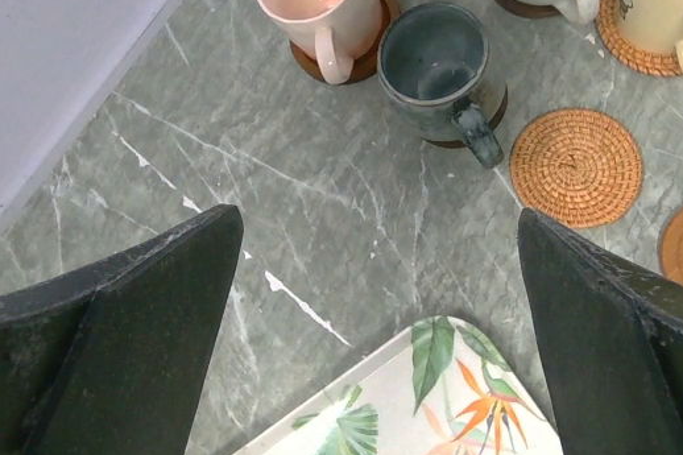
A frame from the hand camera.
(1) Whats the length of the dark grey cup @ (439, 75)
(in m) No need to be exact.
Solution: I'd guess 0.12 m.
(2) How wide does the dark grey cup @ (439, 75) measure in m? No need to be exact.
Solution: I'd put it at 0.08 m.
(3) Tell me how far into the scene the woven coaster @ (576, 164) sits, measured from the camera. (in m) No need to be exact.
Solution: Somewhere near 0.40 m.
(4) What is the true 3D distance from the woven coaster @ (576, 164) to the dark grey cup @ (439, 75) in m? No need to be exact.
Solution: 0.14 m or so.
